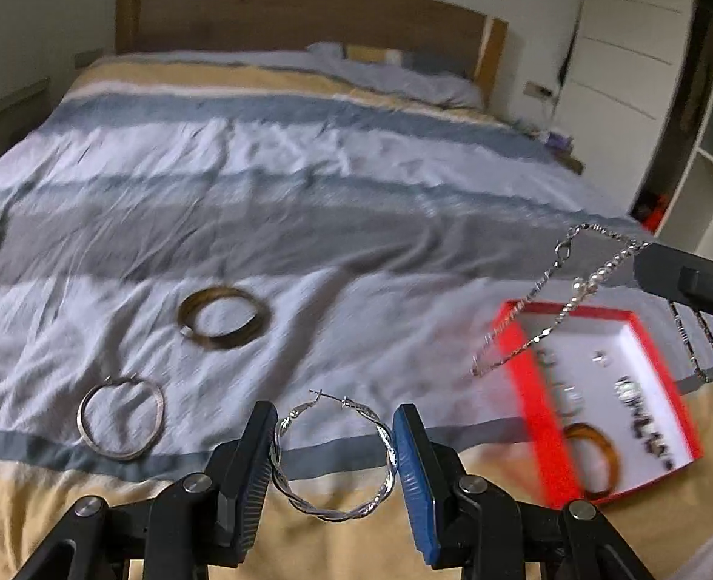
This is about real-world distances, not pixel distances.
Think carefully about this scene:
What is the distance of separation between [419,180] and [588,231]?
0.350m

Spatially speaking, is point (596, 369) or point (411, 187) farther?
point (411, 187)

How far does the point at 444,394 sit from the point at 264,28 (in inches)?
66.74

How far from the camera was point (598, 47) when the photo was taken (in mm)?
1364

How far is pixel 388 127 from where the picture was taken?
92.5 cm

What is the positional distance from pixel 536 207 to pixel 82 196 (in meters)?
0.783

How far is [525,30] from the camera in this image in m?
1.502

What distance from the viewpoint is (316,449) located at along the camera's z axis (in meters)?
0.232

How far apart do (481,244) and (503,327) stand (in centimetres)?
18.4

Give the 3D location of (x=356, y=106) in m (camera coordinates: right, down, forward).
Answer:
(0.007, -0.563, 1.049)

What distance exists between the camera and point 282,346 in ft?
0.946

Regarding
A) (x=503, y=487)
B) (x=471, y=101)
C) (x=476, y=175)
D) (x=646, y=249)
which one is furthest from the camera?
(x=471, y=101)

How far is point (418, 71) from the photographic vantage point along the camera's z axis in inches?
56.32

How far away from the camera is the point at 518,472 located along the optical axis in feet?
0.782

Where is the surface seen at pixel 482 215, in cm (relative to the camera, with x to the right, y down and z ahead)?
(20.2, -12.0, 56.7)

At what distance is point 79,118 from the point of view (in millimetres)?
752

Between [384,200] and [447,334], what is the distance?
0.266 m

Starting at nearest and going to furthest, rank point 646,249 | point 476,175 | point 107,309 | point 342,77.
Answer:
point 646,249 → point 107,309 → point 476,175 → point 342,77

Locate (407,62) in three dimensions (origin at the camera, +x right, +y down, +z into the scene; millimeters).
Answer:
(243, -1031, 1456)

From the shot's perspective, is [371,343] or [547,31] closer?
[371,343]

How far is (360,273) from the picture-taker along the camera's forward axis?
1.276 ft

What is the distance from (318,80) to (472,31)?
93.5 cm
